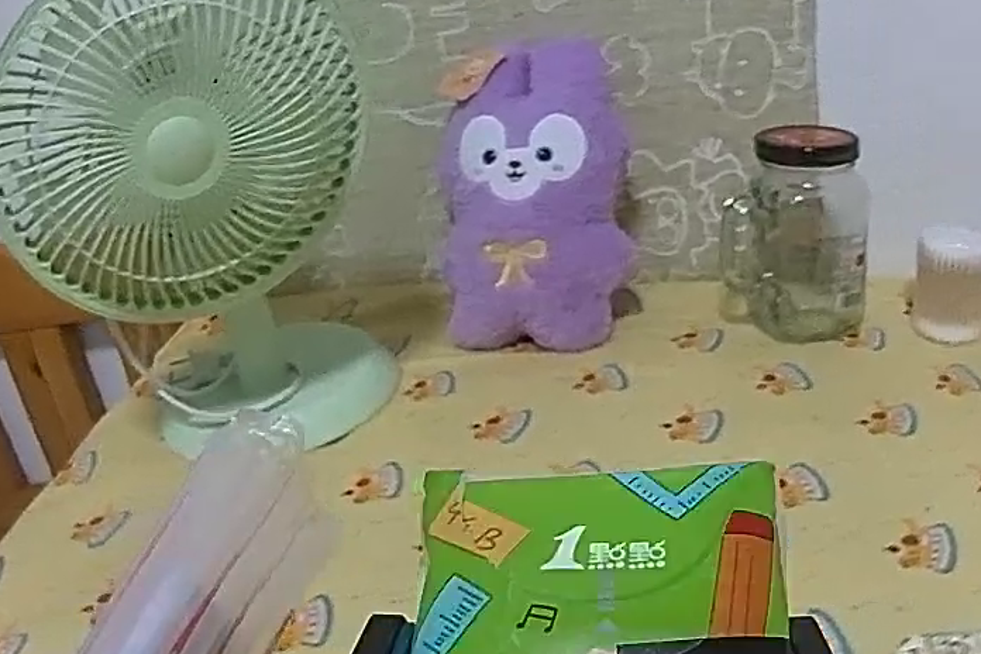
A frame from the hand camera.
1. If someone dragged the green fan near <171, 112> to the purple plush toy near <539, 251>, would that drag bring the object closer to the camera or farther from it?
farther
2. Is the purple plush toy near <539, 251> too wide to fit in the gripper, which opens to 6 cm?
Yes.
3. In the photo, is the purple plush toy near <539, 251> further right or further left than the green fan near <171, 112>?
right
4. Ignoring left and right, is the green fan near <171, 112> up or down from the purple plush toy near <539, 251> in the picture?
up
